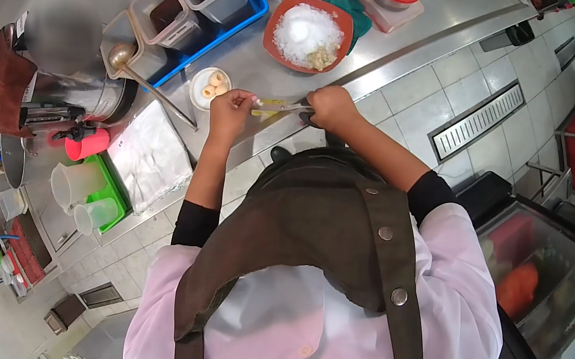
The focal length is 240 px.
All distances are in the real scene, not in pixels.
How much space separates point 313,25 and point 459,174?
1.345m

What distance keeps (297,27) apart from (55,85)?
1.920 ft

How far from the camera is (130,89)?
538 mm

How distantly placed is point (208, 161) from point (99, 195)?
1.796 ft

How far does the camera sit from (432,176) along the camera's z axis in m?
0.341

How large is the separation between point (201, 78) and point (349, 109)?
348mm

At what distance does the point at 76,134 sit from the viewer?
0.363 meters

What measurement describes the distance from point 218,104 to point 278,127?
15.0 centimetres

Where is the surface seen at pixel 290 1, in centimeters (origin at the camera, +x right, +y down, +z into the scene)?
(1.3, -37.8, 41.7)

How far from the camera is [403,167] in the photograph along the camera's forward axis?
1.117 feet

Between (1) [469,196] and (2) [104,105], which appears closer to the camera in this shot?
(2) [104,105]

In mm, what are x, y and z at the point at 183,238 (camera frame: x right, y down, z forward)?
(-177, 102, 383)

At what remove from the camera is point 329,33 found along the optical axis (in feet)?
1.434

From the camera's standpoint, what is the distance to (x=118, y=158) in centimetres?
56.9

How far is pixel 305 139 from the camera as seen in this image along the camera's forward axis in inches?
53.40

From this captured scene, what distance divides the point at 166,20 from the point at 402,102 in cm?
125.0

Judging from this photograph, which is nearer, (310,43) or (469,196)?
(310,43)

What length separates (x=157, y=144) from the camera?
56.0cm

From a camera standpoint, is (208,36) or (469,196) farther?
(469,196)

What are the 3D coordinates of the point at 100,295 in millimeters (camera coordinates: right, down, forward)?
(-2096, 1354, 1926)

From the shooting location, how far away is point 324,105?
0.401 metres
